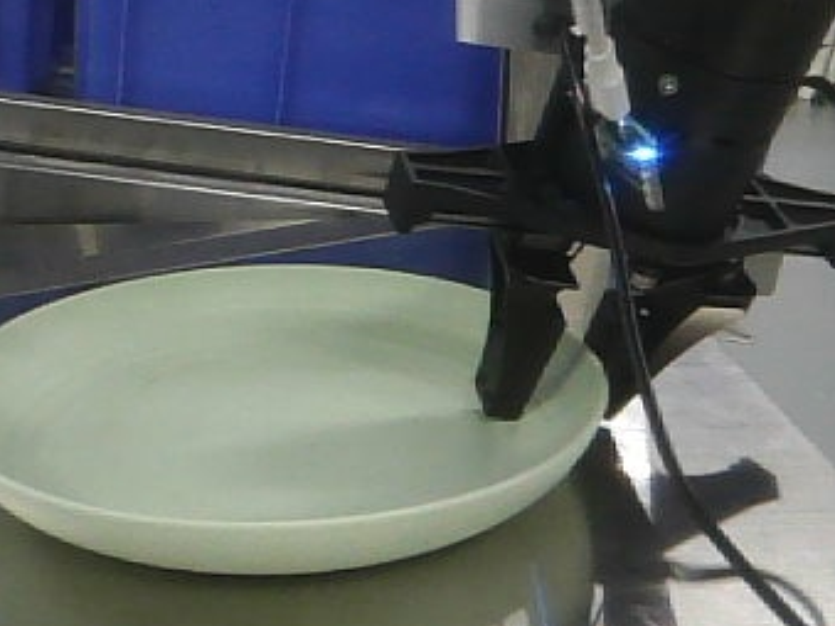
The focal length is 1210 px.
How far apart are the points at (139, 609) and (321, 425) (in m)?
0.109
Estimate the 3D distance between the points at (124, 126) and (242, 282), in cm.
26.8
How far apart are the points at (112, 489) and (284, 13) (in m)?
0.452
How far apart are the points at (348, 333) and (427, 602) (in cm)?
18.2
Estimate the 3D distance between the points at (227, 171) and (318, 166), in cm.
5.6
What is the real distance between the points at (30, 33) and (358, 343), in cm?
47.0
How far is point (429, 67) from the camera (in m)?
0.761
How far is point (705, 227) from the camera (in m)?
0.366
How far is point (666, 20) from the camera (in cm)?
33.5
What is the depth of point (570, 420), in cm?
41.2
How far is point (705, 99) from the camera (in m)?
0.339
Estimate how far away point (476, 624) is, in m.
0.353
